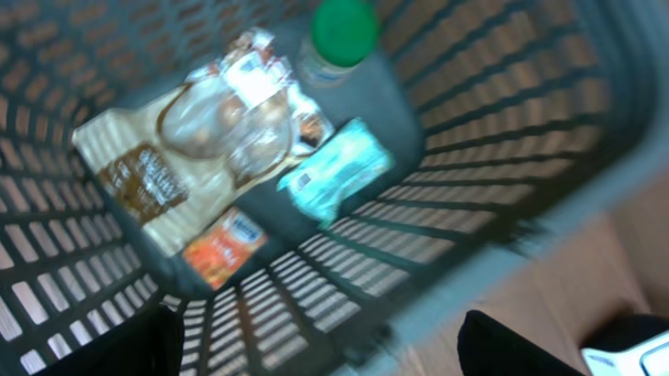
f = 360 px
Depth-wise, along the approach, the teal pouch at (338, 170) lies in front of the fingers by 0.308 m.
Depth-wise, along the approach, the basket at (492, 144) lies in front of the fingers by 0.258 m.
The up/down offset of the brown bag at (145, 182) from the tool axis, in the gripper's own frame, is 0.069 m down.
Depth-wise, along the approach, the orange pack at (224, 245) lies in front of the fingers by 0.240 m.
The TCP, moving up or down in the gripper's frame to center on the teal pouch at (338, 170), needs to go 0.077 m down.
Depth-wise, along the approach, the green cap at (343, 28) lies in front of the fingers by 0.316 m.
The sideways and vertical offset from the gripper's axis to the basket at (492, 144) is 0.168 m right and 0.031 m down.
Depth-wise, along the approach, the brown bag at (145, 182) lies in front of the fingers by 0.256 m.
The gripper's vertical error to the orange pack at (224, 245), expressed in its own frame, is 0.133 m down.
